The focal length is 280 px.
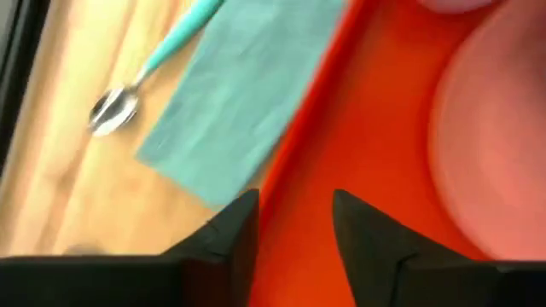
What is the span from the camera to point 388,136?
24.8 cm

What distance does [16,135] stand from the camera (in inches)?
12.56

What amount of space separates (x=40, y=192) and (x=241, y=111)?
10.48 inches

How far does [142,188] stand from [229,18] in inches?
7.78

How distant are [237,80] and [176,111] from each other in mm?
71

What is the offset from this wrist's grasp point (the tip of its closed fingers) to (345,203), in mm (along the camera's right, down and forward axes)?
(14, -3, -17)

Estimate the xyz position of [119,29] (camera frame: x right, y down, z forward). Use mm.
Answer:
(-158, -129, 280)

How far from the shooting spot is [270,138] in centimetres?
26.6

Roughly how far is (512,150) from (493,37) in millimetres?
96

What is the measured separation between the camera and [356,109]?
0.821 feet

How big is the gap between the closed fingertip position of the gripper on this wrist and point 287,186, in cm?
16.0

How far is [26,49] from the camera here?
297 mm

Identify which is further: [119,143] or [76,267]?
[119,143]

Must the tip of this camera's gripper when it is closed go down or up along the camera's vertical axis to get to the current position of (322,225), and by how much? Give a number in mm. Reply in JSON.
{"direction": "down", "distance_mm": 49}

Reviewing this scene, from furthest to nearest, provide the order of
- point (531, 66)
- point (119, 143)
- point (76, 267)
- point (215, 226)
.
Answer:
point (119, 143), point (531, 66), point (215, 226), point (76, 267)

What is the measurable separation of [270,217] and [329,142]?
0.094 m

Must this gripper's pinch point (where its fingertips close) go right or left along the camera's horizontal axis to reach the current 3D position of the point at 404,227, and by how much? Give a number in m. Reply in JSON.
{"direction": "right", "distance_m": 0.024}

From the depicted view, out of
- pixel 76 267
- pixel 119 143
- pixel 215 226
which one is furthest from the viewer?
pixel 119 143

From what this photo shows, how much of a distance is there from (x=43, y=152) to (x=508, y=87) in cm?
47.4

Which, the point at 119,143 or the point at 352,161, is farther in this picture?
the point at 119,143

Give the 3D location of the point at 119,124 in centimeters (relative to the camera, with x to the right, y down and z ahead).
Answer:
(-16.1, -3.2, 28.4)

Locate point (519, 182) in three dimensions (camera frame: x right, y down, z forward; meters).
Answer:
(0.206, 0.023, 0.229)

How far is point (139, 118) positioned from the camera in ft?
0.947

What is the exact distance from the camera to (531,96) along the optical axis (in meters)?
0.227

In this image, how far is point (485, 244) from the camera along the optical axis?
0.743ft

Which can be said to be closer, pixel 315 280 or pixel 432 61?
pixel 432 61

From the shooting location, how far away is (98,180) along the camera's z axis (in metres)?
0.308
